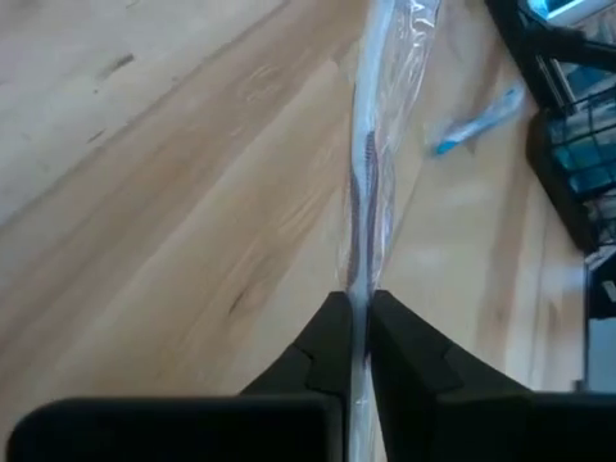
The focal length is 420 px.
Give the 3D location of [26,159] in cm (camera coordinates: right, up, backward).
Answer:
(-7.7, 1.9, -11.6)

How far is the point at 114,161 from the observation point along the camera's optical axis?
0.433ft

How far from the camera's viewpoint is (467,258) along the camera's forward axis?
27.4cm

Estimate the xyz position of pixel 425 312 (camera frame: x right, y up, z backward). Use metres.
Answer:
(0.065, -0.045, -0.227)

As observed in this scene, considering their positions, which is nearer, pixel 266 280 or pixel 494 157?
pixel 266 280

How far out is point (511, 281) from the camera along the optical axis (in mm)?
315

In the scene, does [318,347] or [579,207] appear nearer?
[318,347]

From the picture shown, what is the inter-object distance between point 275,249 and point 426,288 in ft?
0.354

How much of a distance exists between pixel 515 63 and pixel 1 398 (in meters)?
0.514

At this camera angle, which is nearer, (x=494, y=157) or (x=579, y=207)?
(x=494, y=157)

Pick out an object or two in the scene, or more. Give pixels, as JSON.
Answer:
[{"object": "wrapper", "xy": [370, 167]}]

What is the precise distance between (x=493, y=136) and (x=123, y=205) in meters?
0.324

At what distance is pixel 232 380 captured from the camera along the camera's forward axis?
14.2 cm

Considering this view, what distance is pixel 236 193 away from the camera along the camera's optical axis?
0.526 feet

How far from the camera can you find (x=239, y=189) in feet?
0.530

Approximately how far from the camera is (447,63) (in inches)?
12.75

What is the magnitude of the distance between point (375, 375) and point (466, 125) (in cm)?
27.7

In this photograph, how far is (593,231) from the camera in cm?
44.9
